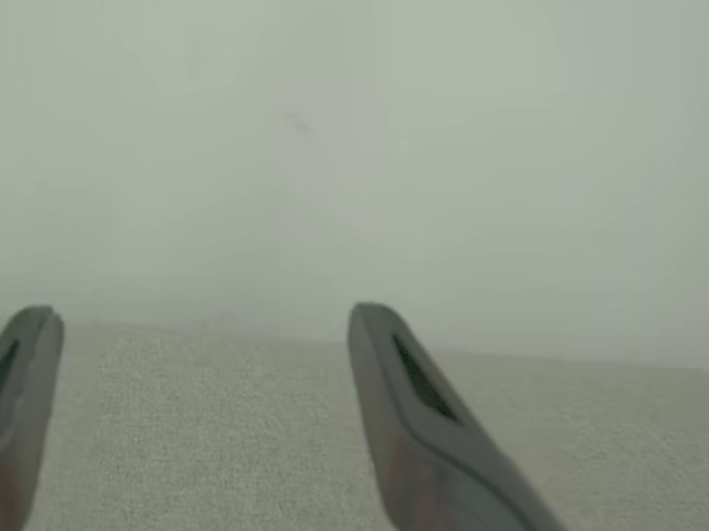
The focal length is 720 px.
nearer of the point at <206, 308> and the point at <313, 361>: the point at <313, 361>
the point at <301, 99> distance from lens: 637 millimeters
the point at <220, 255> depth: 686 millimeters
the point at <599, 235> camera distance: 794 millimeters
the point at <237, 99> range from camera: 620 millimeters
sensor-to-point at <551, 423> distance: 448 millimeters
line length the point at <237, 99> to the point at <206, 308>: 213 millimeters
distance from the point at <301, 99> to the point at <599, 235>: 343 millimeters
